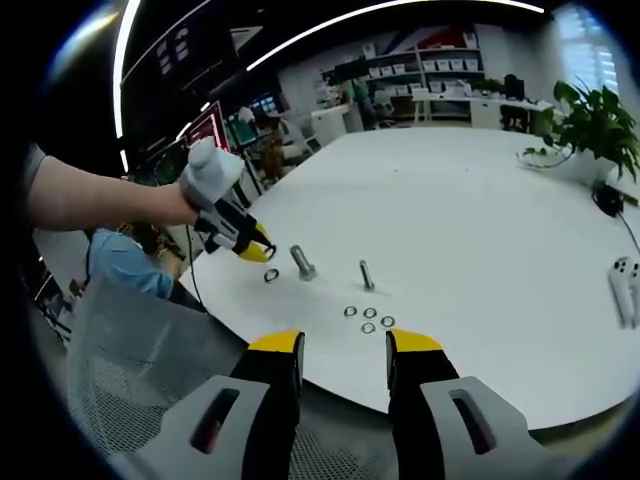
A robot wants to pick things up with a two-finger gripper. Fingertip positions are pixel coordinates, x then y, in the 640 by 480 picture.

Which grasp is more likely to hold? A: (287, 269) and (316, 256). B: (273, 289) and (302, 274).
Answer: A

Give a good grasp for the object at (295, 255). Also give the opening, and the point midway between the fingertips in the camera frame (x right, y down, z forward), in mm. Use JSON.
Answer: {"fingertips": [[292, 265], [311, 257]], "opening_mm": 36, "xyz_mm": [-59, 38, 362]}

